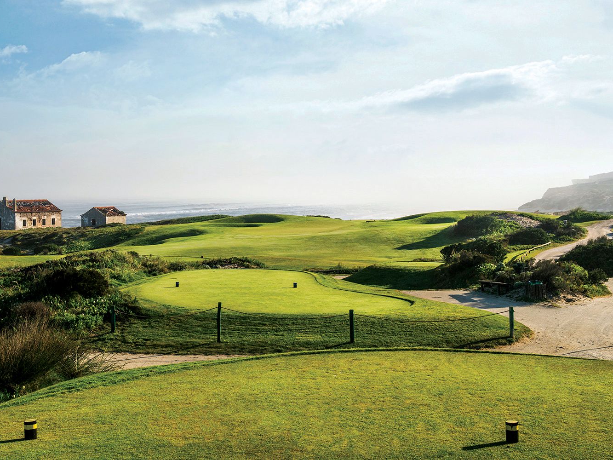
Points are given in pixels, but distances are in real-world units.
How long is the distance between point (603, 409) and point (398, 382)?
9.39 ft

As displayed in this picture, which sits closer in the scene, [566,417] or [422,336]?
[566,417]

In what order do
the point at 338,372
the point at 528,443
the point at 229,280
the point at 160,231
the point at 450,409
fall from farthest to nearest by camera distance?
1. the point at 160,231
2. the point at 229,280
3. the point at 338,372
4. the point at 450,409
5. the point at 528,443

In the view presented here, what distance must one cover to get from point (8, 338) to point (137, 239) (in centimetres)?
4562

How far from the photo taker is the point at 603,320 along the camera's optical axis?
17101 millimetres

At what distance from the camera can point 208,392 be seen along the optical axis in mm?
8327

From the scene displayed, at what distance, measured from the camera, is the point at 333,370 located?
394 inches

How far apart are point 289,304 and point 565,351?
7.68 m

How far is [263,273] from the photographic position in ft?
78.2

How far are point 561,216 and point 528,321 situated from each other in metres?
51.6

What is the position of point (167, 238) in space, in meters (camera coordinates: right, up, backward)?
(-14.40, -0.85, -54.14)

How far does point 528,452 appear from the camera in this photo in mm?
5986

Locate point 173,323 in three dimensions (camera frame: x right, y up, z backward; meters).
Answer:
(-3.99, -2.79, -15.64)

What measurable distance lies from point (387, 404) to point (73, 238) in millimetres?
58077

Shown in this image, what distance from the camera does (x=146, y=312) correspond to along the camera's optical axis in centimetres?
1646

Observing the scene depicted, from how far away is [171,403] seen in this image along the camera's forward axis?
7721 millimetres

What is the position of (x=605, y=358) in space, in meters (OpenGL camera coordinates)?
(6.47, -2.81, -12.28)

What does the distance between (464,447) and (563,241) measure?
4030 cm

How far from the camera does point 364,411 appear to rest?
24.2 ft

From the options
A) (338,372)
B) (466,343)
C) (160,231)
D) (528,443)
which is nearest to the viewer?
(528,443)

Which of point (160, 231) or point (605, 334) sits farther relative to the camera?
point (160, 231)

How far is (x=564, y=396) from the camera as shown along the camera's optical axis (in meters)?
8.31

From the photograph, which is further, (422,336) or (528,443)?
(422,336)
